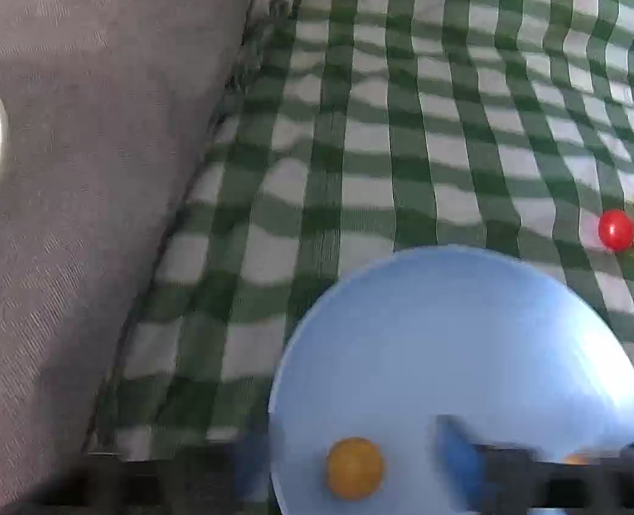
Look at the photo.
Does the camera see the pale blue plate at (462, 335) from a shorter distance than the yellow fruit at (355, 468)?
no

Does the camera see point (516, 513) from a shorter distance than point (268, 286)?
yes

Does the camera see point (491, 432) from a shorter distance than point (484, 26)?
yes

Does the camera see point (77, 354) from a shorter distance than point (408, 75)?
yes

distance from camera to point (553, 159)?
about 321 millimetres

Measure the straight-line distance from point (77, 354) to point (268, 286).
about 111 millimetres

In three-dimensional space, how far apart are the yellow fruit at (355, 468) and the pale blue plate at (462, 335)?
about 92 millimetres

